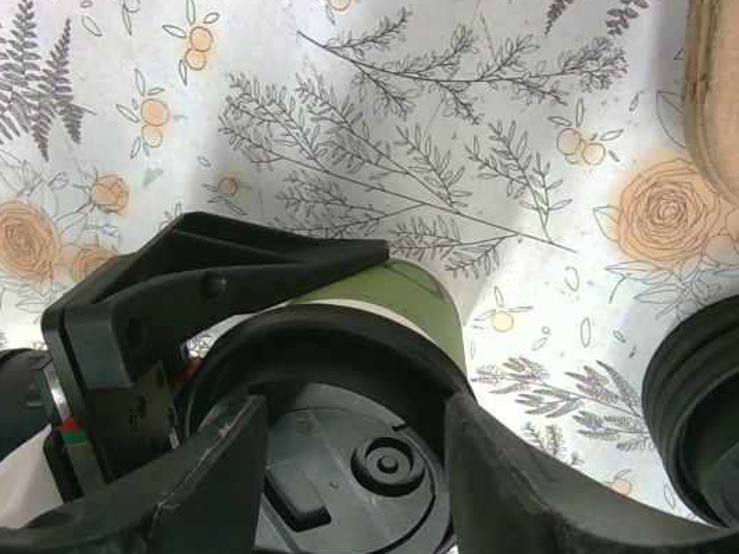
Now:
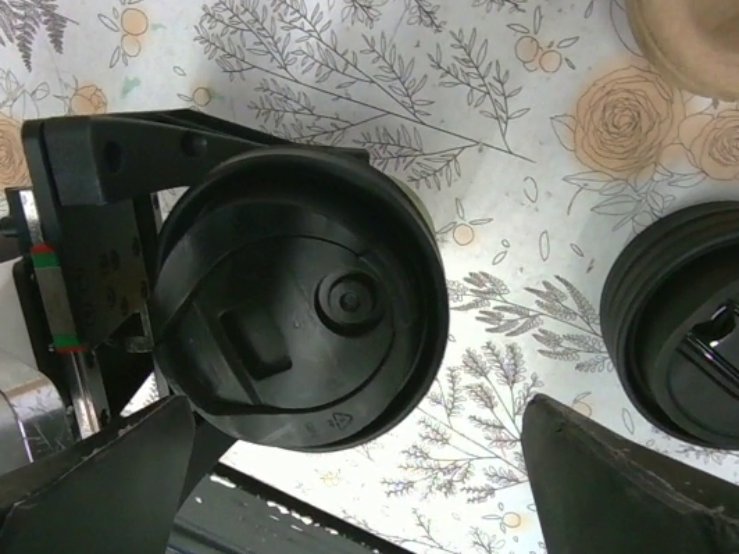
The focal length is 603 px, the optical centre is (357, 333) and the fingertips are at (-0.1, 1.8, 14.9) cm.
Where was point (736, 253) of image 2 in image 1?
out of view
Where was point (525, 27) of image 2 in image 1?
[567, 119]
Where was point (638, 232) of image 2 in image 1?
[682, 319]
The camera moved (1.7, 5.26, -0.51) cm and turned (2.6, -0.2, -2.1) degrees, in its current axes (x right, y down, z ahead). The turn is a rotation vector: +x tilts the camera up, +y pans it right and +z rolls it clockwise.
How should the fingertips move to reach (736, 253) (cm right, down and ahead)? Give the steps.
Same point in image 1: out of view, so can't triangulate
Depth by eye ~ 20.2 cm
Right of the camera ~ 12.9 cm
Down from the camera ~ -2.7 cm
Offset = (right, down, depth) - fingertips = (12.9, -2.7, 20.2) - (-0.1, 1.8, 14.9) = (13.0, -4.5, 5.3) cm
Between the fingers? no
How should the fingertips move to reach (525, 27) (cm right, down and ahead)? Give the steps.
Same point in image 1: (567, 119)
Lens distortion: small
With the camera's turn undone = (567, 119) rotated by (-2.6, 0.2, 2.1) degrees = (573, 157)
Disparity in y = 157 - 27 = 130 px
Pixels from centre = 157 - 333 = -176 px
Depth = (focal length * move down - pixels from centre * move ahead) / disparity = (603 * 5.26 - (-176) * (-0.51)) / 130 = (3171.78 - 89.76) / 130 = 3082.02 / 130 = 23.7 cm
Right of the camera ~ 6.7 cm
Down from the camera ~ -12.2 cm
Offset = (right, down, depth) - fingertips = (6.7, -12.2, 23.7) - (-0.1, 1.8, 14.9) = (6.8, -14.0, 8.8) cm
Between the fingers? no
